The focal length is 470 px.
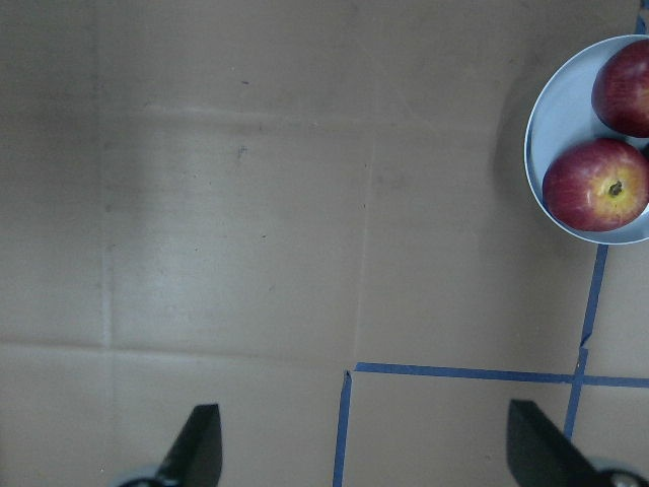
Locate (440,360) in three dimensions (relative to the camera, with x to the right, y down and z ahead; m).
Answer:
(0.117, 0.118, 0.479)

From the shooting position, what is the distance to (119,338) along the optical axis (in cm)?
47.1

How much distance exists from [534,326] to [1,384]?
54.6 centimetres

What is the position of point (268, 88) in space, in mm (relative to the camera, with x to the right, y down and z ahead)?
(-52, -142, 426)

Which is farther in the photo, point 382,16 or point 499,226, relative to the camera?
point 499,226

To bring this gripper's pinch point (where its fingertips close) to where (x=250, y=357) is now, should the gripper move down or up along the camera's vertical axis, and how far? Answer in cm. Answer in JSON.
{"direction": "down", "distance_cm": 5.6}

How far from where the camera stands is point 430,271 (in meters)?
0.460

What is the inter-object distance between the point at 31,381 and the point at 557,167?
21.56 inches

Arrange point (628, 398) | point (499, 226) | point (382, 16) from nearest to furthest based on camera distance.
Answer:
point (382, 16) < point (499, 226) < point (628, 398)

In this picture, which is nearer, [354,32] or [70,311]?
[354,32]

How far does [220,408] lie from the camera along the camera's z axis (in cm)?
48.7

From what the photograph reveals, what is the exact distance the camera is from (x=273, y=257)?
1.498 ft

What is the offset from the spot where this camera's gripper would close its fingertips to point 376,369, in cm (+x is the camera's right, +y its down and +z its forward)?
(4.0, 6.9, 32.0)

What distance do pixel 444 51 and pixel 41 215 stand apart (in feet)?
1.330

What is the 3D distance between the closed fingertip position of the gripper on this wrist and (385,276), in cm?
30.5

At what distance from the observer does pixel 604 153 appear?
377 mm

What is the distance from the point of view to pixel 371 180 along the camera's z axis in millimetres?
443

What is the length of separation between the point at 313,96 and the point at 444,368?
11.71 inches

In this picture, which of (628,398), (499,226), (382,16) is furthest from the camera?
(628,398)

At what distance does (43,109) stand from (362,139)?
0.963 ft

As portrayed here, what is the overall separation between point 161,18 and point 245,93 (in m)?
0.096

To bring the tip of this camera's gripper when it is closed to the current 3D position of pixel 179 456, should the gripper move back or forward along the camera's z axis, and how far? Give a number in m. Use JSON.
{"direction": "back", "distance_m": 0.045}

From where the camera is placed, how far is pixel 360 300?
1.528 ft

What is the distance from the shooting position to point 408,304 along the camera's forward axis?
46.7 centimetres

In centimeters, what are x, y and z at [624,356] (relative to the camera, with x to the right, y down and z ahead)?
(30.5, 11.4, 47.9)

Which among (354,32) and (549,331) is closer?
(354,32)

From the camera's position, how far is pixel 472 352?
0.477 meters
